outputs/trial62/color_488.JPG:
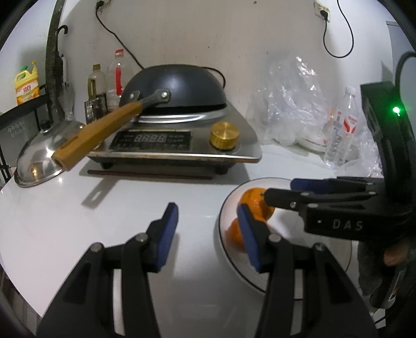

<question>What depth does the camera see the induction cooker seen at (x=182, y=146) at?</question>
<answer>21.6 centimetres</answer>
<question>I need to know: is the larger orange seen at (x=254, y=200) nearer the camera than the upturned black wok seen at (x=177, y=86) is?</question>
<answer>yes</answer>
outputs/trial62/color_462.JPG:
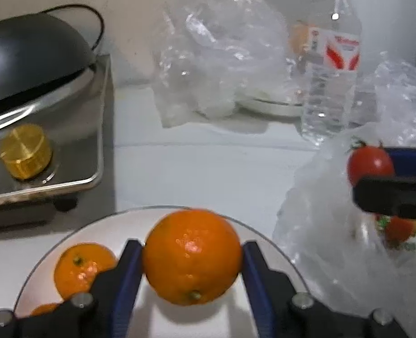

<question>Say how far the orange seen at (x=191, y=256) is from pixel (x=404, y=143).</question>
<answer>26.8 centimetres</answer>
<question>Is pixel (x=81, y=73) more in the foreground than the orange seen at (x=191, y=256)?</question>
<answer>no</answer>
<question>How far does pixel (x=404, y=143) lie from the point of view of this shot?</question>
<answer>24.3 centimetres</answer>
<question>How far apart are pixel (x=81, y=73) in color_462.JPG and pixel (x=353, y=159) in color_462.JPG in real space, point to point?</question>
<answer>32.8 centimetres</answer>
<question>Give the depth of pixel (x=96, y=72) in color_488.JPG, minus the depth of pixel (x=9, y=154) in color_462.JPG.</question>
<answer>27.5 centimetres</answer>
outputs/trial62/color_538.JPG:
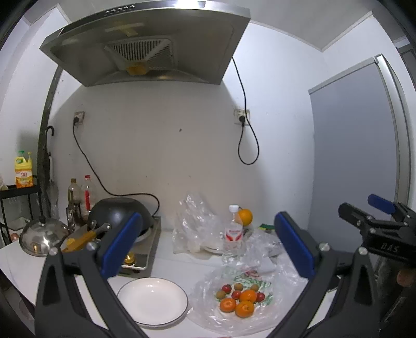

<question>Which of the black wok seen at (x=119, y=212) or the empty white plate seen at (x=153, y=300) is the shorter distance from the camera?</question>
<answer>the empty white plate</answer>
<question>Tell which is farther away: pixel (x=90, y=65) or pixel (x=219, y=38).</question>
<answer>pixel (x=90, y=65)</answer>
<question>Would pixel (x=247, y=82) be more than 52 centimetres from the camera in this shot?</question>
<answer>yes</answer>
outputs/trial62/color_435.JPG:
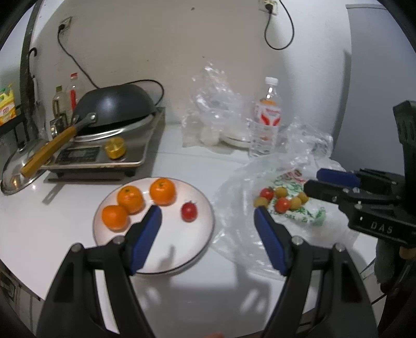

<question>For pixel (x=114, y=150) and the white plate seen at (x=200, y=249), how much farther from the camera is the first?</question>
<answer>7.9 centimetres</answer>
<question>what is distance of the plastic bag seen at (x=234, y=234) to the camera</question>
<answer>21.4 centimetres</answer>
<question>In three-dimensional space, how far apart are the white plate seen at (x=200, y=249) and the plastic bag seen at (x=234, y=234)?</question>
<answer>6.8 centimetres</answer>
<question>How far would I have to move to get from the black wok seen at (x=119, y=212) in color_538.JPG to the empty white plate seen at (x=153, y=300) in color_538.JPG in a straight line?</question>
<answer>34.8 centimetres</answer>
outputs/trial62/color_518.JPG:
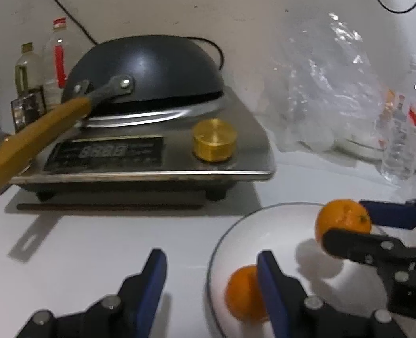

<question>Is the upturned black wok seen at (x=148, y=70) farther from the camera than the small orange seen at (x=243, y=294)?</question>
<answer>yes</answer>
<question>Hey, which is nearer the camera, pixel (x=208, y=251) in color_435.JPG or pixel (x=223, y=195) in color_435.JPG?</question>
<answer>pixel (x=208, y=251) in color_435.JPG</answer>
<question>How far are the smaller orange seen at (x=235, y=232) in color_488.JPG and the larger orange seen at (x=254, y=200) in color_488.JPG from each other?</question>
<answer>4.4 centimetres</answer>
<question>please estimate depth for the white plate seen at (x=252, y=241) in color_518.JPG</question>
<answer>19.0 centimetres</answer>
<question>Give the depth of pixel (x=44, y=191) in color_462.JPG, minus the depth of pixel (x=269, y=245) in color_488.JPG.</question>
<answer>10.1 centimetres</answer>
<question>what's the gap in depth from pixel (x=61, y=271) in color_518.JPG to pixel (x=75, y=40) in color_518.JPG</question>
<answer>28.3 centimetres</answer>
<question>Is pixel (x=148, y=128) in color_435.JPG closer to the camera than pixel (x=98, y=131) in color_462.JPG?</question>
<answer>no</answer>
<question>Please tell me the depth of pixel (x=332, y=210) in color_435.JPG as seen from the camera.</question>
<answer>24.4 centimetres</answer>
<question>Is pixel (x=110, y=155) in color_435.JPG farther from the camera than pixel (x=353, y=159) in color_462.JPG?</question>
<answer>yes</answer>
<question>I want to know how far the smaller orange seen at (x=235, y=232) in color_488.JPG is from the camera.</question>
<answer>13.9 centimetres</answer>
